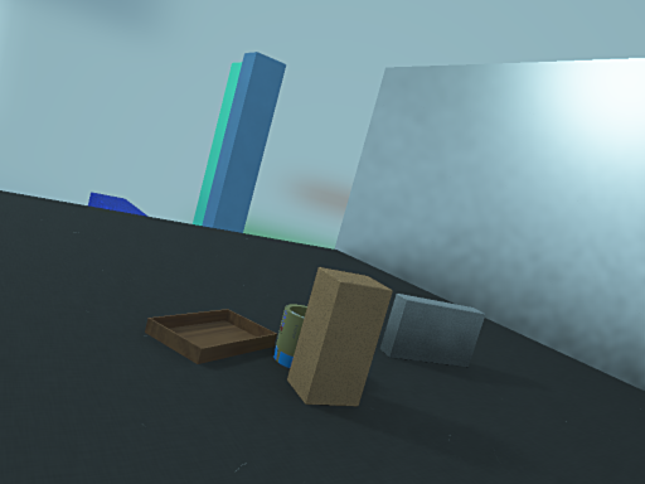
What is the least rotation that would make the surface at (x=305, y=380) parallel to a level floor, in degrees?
89
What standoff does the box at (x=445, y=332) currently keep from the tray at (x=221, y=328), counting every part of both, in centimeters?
15.7
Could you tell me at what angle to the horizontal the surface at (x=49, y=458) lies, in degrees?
0
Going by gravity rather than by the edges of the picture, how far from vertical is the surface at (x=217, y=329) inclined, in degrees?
90
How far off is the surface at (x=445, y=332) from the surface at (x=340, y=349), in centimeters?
25.6
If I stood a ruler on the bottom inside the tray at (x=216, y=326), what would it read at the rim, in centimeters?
1.4
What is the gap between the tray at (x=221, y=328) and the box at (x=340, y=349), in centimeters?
6.1
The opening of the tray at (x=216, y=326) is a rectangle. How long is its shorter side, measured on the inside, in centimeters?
7.3
